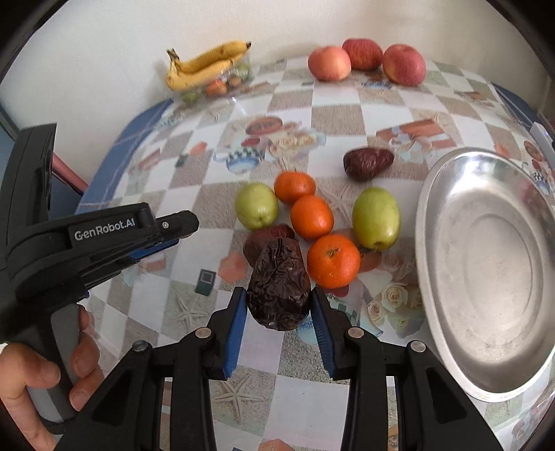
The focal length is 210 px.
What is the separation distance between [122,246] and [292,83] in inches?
14.64

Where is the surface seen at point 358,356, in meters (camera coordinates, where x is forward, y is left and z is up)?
(0.064, -0.029, -0.043)

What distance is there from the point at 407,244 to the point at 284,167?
149mm

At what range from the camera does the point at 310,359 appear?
0.465ft

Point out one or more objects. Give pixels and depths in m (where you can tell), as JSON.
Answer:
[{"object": "metal plate", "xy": [486, 271]}, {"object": "dark wrinkled date", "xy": [279, 288], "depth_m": 0.111}, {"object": "green fruit", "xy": [257, 206], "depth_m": 0.171}, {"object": "reddish date", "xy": [267, 239]}]

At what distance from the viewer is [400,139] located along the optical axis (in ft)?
0.633

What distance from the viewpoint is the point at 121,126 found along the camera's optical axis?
0.582 meters

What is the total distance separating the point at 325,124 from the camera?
0.232 metres

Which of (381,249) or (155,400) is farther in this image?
(381,249)

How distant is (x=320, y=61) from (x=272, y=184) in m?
0.234

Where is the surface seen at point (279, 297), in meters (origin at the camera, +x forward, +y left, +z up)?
(0.108, -0.001, -0.031)

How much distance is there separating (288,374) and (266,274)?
9.0cm

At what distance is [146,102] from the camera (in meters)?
0.498

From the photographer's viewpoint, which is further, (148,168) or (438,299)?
(148,168)

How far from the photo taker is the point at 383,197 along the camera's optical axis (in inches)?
5.62

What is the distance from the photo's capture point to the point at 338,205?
18.9 cm

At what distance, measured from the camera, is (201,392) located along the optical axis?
4.8cm
